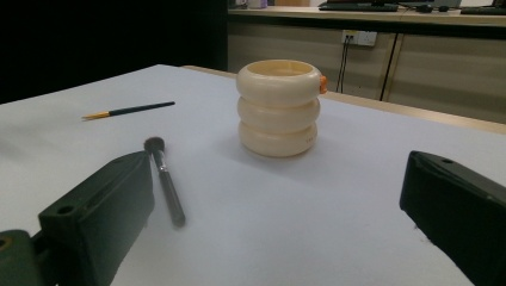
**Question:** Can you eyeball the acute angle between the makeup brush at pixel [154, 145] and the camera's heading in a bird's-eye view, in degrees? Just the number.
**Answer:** 29

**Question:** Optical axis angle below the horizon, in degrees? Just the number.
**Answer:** 31

